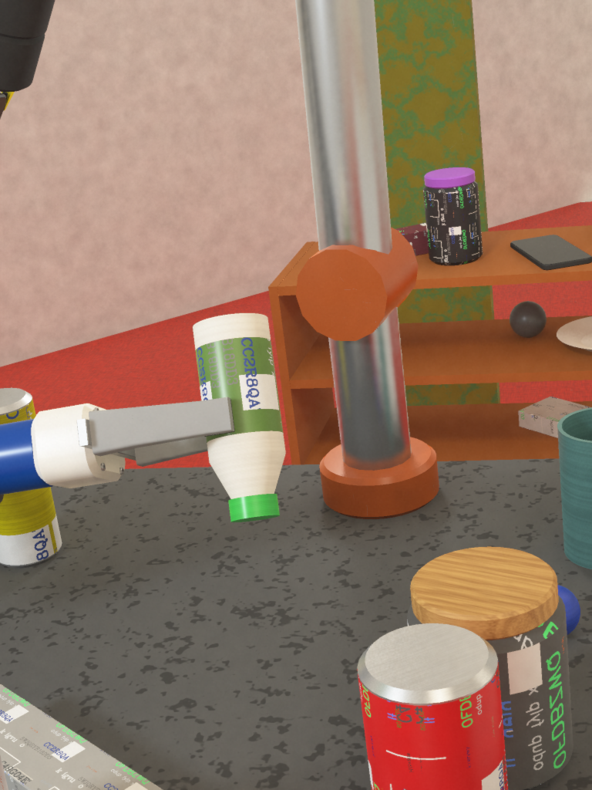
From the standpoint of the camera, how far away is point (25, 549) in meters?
1.017

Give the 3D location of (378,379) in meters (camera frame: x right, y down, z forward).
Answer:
(0.064, -0.012, 1.009)

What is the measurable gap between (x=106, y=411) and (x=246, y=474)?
0.298 feet

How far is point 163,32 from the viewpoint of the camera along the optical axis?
413.2 cm

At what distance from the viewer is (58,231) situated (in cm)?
411.0

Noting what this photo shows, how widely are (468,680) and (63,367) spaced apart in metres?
3.537

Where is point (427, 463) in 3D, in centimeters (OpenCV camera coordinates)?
(10.4, 5.4, 103.8)

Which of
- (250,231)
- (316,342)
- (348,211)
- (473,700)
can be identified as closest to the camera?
(473,700)

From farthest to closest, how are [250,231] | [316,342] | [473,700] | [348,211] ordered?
[250,231]
[316,342]
[348,211]
[473,700]

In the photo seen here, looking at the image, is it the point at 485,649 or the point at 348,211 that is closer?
the point at 485,649

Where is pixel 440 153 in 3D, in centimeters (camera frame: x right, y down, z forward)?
(29.3, -48.9, 266.3)

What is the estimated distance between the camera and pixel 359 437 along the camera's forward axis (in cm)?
102.8

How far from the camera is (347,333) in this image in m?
0.985

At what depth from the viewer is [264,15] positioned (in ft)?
14.113

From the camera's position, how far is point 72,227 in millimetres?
4132

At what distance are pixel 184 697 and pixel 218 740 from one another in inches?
2.19

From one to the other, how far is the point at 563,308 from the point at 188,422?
3.336 metres

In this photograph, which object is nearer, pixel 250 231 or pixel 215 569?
pixel 215 569

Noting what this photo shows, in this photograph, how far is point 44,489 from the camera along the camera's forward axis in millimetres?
1017

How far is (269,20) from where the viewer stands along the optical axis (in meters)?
4.315

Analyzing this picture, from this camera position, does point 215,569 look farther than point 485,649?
Yes

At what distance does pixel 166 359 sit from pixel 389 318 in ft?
9.904

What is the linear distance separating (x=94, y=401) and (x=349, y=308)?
280.1 centimetres
